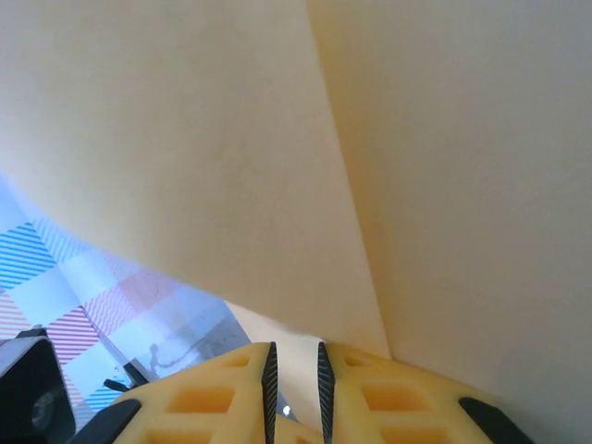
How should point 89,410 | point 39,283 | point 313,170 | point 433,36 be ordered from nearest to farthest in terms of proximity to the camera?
1. point 433,36
2. point 313,170
3. point 39,283
4. point 89,410

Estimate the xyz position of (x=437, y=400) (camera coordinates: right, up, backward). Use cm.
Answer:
(2.5, -3.0, -6.2)

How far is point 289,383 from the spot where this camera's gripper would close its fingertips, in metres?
0.037

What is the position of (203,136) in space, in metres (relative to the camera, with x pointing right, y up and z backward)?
(-0.020, 0.020, -0.084)

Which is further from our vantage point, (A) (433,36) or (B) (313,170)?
(B) (313,170)

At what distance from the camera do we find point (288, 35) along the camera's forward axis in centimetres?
5.7

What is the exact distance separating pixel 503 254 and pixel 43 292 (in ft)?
2.392

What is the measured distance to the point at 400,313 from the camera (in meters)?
0.069

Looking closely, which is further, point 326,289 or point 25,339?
point 25,339

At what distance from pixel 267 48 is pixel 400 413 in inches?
2.51

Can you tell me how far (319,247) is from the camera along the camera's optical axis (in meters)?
0.075

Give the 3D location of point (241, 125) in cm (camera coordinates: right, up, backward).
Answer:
(-1.0, 2.0, -7.4)

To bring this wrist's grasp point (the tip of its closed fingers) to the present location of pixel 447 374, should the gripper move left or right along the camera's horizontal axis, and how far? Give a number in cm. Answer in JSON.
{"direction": "right", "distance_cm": 2.8}

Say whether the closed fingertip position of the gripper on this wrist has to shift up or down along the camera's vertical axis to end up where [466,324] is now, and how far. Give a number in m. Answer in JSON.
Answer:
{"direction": "up", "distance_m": 0.019}

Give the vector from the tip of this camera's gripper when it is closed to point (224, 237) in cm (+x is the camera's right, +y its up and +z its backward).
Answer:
(-2.0, 3.1, -0.5)

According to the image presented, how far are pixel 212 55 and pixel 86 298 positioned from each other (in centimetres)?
56.2

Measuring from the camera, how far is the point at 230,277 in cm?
10.6

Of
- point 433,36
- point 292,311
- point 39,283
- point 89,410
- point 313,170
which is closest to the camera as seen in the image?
point 433,36

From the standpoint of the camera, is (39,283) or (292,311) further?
(39,283)

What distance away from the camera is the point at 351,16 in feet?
0.159

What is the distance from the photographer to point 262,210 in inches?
3.23

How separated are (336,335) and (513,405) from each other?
3.7cm

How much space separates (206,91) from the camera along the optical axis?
0.076 metres

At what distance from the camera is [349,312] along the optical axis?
78 mm

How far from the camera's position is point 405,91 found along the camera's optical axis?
48 millimetres

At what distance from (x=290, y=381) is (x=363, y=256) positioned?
0.236 ft

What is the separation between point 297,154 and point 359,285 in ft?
0.094
